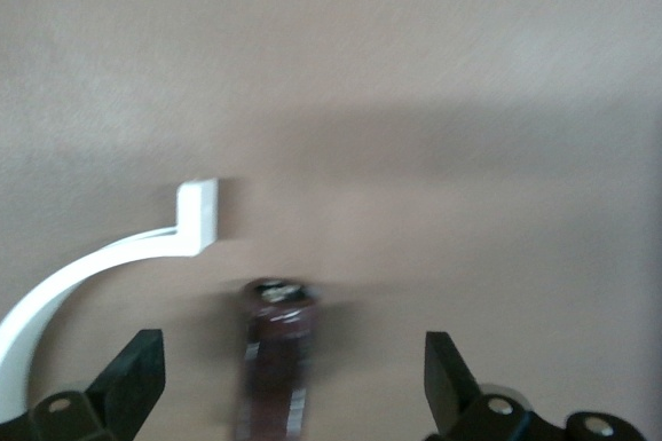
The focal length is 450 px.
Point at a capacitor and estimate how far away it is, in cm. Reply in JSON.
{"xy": [277, 368], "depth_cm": 15.9}
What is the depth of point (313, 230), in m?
0.180
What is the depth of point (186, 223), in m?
0.151
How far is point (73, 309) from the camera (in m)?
0.179
